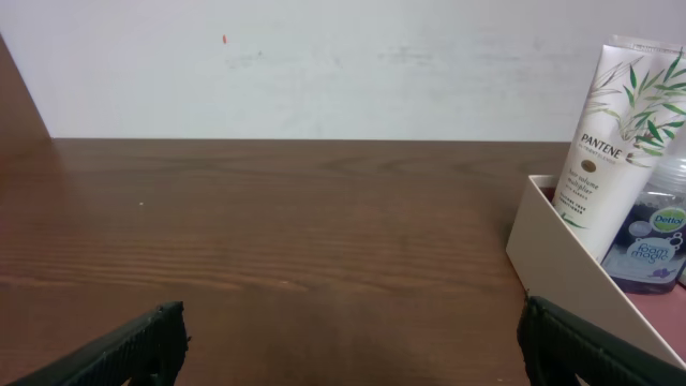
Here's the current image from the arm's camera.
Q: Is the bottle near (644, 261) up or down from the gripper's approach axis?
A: The gripper should go down.
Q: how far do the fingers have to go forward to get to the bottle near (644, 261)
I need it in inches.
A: Roughly 6.6in.
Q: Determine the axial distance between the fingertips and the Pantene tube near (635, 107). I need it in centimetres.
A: Close to 15.7cm.
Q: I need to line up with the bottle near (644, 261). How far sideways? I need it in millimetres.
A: Approximately 255mm right.
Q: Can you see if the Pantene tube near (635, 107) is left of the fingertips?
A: no
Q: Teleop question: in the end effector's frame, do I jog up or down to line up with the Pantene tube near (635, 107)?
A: You'd move up.
